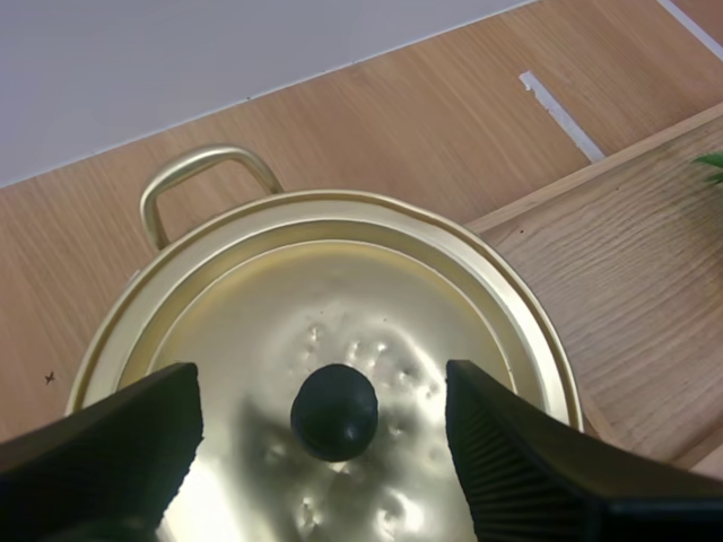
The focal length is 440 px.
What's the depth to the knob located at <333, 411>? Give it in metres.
The knob located at <333, 411> sits about 0.122 metres away.
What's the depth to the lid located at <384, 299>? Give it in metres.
The lid located at <384, 299> sits about 0.164 metres away.
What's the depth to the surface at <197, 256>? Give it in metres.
The surface at <197, 256> sits about 0.160 metres away.
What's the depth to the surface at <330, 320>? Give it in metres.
The surface at <330, 320> sits about 0.158 metres away.
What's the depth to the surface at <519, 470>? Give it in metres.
The surface at <519, 470> sits about 0.071 metres away.
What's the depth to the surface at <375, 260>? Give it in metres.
The surface at <375, 260> sits about 0.171 metres away.
